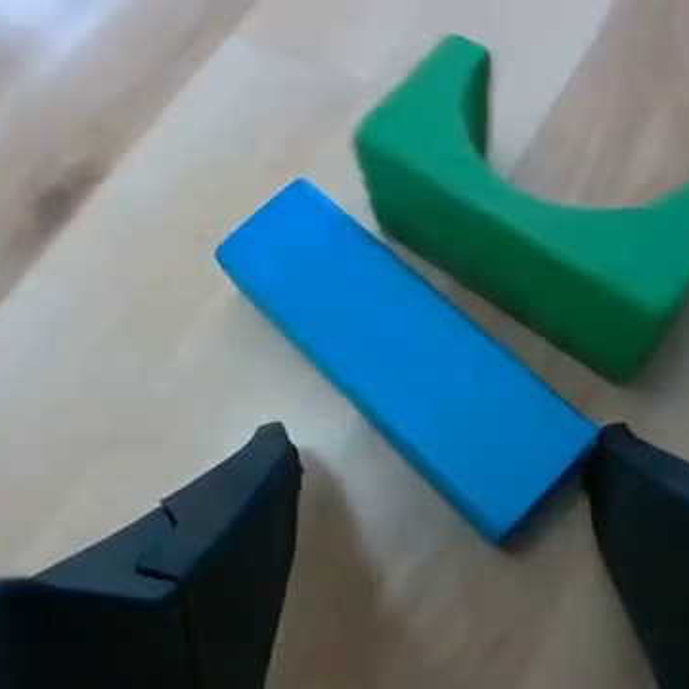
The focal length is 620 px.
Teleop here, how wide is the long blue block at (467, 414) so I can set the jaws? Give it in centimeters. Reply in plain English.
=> Edge to edge, the long blue block at (467, 414) spans 2.2 centimeters.
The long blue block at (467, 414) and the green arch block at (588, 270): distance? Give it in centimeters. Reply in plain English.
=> The segment joining the long blue block at (467, 414) and the green arch block at (588, 270) has a length of 2.8 centimeters.
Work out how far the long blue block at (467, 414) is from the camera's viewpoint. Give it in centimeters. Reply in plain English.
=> The long blue block at (467, 414) lies at roughly 9.6 centimeters from the camera.
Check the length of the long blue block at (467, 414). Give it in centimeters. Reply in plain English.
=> The longest measurement of the long blue block at (467, 414) is around 6.9 centimeters.
